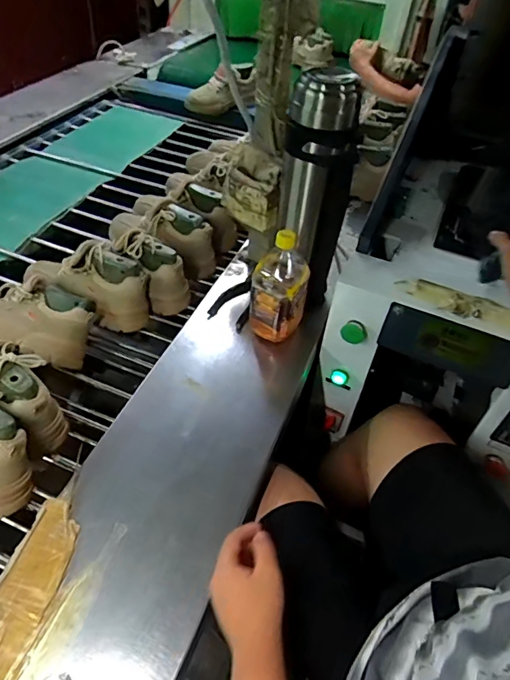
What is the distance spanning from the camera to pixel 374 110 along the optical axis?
138.4 centimetres

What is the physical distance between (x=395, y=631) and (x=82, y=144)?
168.7 cm

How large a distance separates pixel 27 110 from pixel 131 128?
0.364m

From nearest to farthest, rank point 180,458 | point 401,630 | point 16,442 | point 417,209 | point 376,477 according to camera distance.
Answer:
point 401,630 < point 16,442 < point 180,458 < point 376,477 < point 417,209

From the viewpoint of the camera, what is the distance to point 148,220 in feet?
3.279

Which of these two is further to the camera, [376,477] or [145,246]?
[145,246]

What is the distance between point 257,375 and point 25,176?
103.1 cm

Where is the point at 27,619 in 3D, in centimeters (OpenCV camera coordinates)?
(-25.5, 31.2, 52.6)

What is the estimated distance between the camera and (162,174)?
1.362 meters

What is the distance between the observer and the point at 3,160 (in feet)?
4.657

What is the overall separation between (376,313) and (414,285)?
0.251 feet

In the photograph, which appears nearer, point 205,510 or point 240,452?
point 205,510

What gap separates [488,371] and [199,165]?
95.3 centimetres

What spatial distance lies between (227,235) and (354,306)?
435 millimetres

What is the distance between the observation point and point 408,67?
162.7cm

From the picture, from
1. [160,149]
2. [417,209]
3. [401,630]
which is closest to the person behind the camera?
[401,630]

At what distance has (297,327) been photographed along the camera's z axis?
869 mm

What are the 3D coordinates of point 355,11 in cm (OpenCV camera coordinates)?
(46.9, -153.9, 210.6)

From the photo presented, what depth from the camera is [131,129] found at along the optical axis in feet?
5.675

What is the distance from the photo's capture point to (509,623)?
327mm

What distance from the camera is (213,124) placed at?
5.627 ft

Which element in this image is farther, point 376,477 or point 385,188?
point 385,188

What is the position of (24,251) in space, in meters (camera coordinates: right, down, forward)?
(-0.559, -0.215, 1.108)
